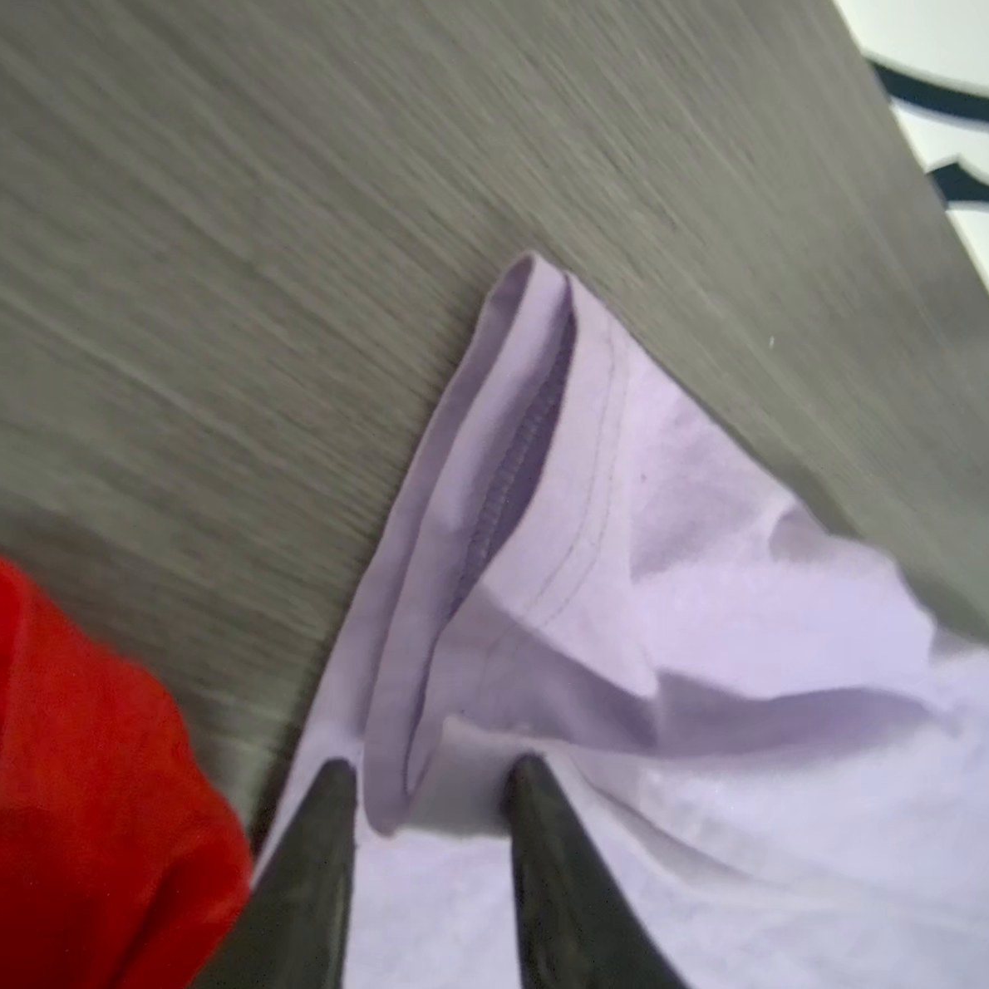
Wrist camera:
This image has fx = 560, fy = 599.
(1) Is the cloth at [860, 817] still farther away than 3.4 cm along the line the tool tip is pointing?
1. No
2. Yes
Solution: 2.
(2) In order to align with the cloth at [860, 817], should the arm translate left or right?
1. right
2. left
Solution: 1.
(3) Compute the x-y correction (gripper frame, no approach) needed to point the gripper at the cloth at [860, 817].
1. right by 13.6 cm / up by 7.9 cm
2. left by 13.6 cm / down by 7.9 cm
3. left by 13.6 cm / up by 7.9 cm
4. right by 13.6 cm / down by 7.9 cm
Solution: 4.
